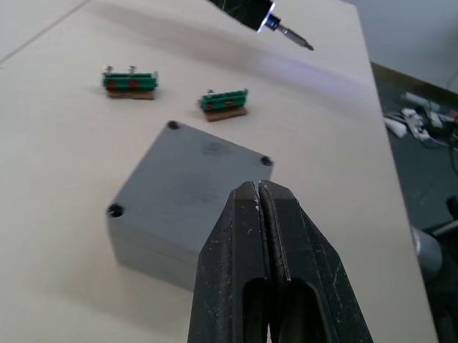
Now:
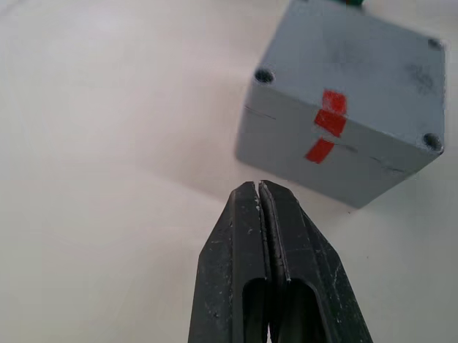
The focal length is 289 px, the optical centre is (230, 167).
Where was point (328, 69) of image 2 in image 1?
[178, 195]
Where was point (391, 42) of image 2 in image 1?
[234, 162]
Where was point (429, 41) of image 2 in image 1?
[263, 158]
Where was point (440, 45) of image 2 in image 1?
[270, 161]
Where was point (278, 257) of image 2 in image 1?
on the gripper
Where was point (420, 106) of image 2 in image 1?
hidden
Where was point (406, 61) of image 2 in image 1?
[243, 179]
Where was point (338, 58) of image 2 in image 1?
[188, 185]
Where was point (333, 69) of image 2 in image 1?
[183, 195]
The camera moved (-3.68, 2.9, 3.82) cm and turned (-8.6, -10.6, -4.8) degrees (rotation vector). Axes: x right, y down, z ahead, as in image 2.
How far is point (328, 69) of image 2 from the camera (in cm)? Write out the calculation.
In image 1: (178, 195)
Lens distortion: small
Corrected for the turn = (178, 195) rotated by (8.6, 10.6, 4.8) degrees = (232, 149)
Disparity in x = 232 - 328 = -96 px
Pixels from centre = 232 - 230 = 2 px
Depth = (focal length × move right - pixels from centre × move ahead) / disparity = (289 × (-3.68) - 2 × 3.82) / (-96) = (-1063.52 - 7.64) / (-96) = -1071.16 / (-96) = 11.2 cm
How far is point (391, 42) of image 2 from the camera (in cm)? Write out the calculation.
In image 1: (234, 162)
Lens distortion: small
Corrected for the turn = (234, 162) rotated by (8.6, 10.6, 4.8) degrees = (291, 120)
Disparity in x = 291 - 391 = -100 px
Pixels from centre = 291 - 230 = 61 px
Depth = (focal length × move right - pixels from centre × move ahead) / disparity = (289 × (-3.68) - 61 × 3.82) / (-100) = (-1063.52 - 233.02) / (-100) = -1296.54 / (-100) = 13.0 cm
